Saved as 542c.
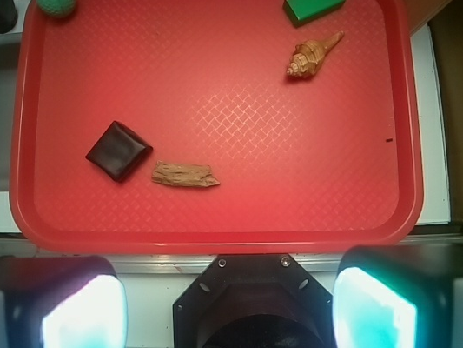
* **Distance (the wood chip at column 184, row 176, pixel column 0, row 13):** 27.3 cm.
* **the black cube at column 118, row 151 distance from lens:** 26.8 cm.
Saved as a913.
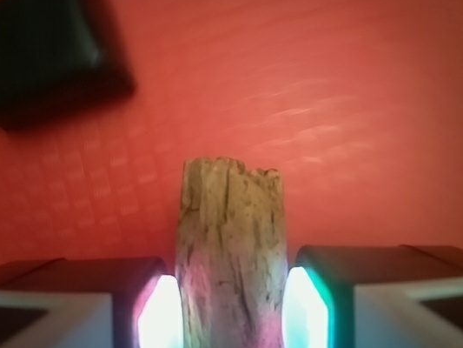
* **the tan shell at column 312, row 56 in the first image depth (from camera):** 27.7 cm.
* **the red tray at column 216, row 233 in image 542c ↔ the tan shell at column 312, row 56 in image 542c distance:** 19.7 cm.
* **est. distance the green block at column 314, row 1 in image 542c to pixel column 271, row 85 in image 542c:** 10.1 cm.
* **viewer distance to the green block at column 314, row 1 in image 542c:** 29.3 cm.
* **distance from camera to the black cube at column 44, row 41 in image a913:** 7.6 cm.
